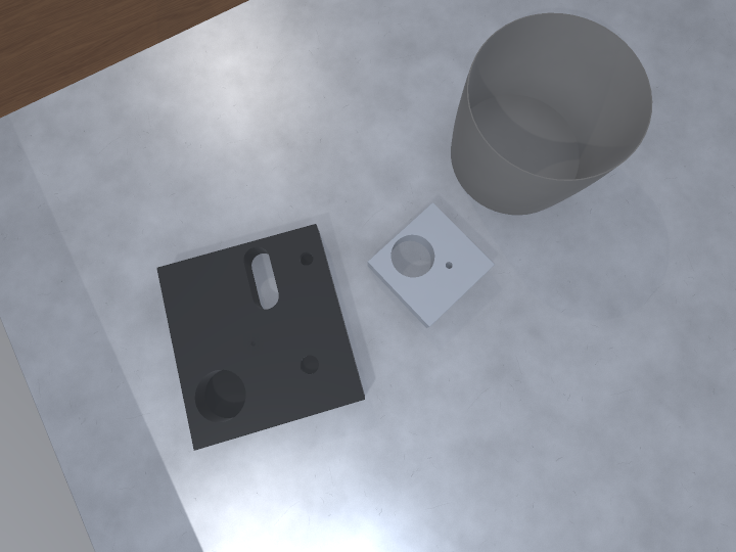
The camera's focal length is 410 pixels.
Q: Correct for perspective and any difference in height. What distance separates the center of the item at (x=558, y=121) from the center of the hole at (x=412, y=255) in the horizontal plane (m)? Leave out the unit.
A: 0.179
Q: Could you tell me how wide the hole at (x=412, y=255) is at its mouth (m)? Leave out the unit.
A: 0.047
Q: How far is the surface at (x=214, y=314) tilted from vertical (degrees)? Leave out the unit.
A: 90
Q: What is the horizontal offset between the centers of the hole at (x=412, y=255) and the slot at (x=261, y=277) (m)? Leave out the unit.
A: 0.162
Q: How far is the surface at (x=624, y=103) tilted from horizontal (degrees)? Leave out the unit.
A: 88
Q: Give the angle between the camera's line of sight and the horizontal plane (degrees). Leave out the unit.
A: 80
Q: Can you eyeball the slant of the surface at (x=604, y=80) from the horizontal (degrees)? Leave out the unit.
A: 87
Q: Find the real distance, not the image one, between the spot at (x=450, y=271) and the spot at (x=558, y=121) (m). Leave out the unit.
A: 0.232
